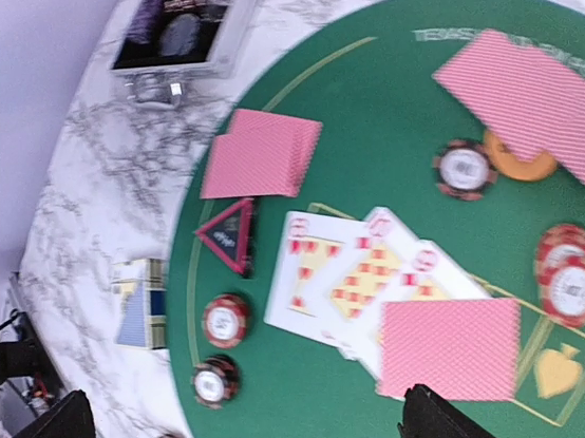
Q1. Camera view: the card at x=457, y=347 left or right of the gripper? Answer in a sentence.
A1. For the card at x=457, y=347, it's right.

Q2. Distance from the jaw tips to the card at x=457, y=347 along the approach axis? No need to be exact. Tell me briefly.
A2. Still 0.08 meters.

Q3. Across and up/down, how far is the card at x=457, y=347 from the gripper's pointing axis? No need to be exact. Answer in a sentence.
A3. The gripper should go 0.13 meters to the right and 0.06 meters down.

